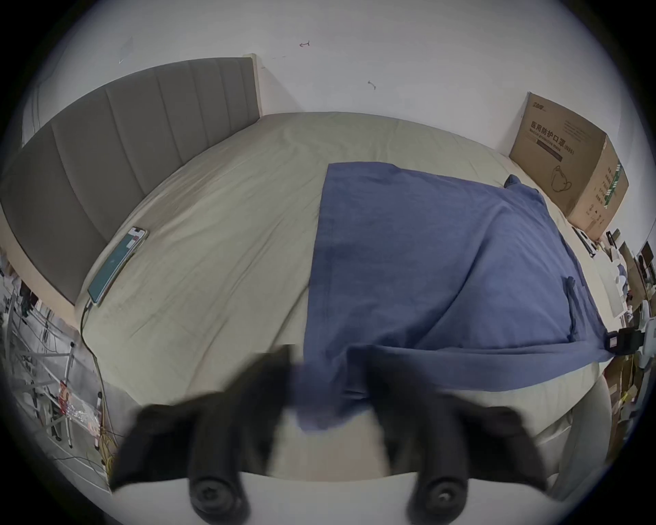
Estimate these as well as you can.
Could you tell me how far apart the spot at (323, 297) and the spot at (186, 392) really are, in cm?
16.0 cm
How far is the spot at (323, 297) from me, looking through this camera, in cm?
18.0 cm
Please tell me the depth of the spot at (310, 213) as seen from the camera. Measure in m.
0.261 m
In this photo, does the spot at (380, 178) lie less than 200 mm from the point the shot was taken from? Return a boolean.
false
